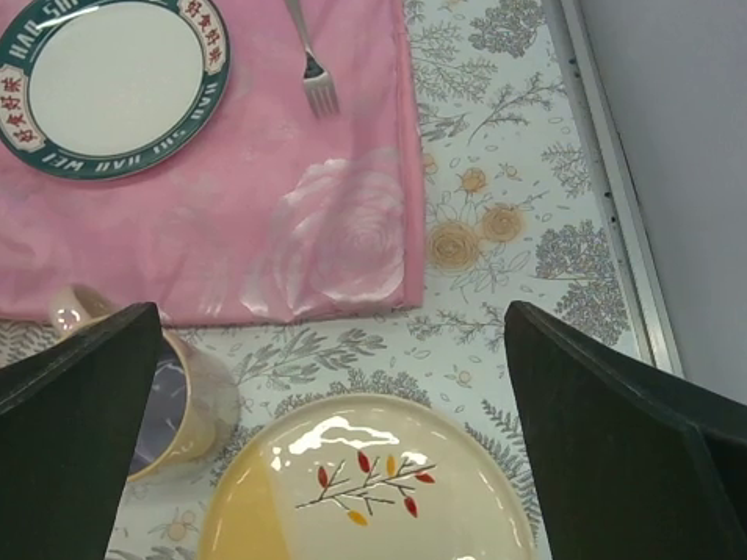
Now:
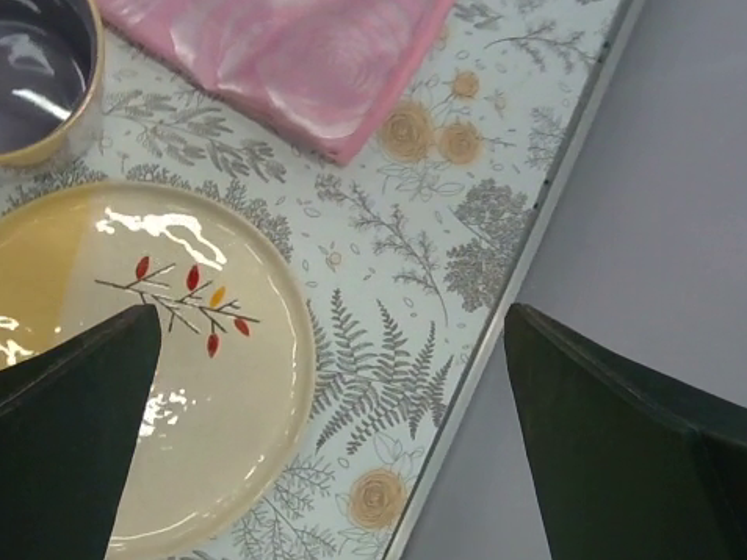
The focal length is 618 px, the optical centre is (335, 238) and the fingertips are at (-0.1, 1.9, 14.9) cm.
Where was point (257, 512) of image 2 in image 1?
out of view
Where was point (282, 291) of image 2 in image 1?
[438, 430]
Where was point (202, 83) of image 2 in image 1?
[284, 320]
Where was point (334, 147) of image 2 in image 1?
[397, 298]
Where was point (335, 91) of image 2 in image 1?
[372, 259]
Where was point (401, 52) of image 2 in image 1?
[401, 198]
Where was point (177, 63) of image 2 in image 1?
[259, 319]
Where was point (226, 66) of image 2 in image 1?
[292, 297]
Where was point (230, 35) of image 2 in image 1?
[282, 275]
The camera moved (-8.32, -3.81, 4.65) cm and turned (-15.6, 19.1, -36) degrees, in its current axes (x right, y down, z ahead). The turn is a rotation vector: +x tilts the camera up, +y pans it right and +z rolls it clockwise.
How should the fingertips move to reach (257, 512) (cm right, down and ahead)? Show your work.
Match in image 1: out of view, so can't triangulate
Depth ≈ 37.0 cm
Right of the camera ≈ -4.7 cm
Down from the camera ≈ 16.6 cm
Offset = (right, down, depth) - fingertips = (-4.7, 16.6, 37.0) - (-0.1, 1.9, 14.9) = (-4.6, 14.7, 22.1) cm
Would the fingertips close on that exact spot? no
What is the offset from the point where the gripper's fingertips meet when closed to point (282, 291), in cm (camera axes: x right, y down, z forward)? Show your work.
Match in image 1: (438, 430)
Lens distortion: small
Corrected for the turn = (438, 430) rotated by (15.6, -19.1, 36) degrees = (163, 227)
Shift in x = 163 - 282 = -119 px
Pixels from centre = 163 - 335 = -172 px
Depth = (focal length × move right - pixels from centre × move ahead) / shift = (618 × (-8.32) - (-172) × 4.65) / (-119) = (-5141.76 - (-799.8)) / (-119) = -4341.96 / (-119) = 36.5 cm
Right of the camera = (x - centre x) × depth / focal length = (282 - 335) × 36.5 / 618 = -3.1 cm
Down from the camera = (y - centre y) × depth / focal length = (291 - 238) × 36.5 / 618 = 3.1 cm
Offset = (right, down, depth) - fingertips = (-3.1, 3.1, 36.5) - (-0.1, 1.9, 14.9) = (-3.0, 1.2, 21.6) cm
Would the fingertips close on that exact spot? no
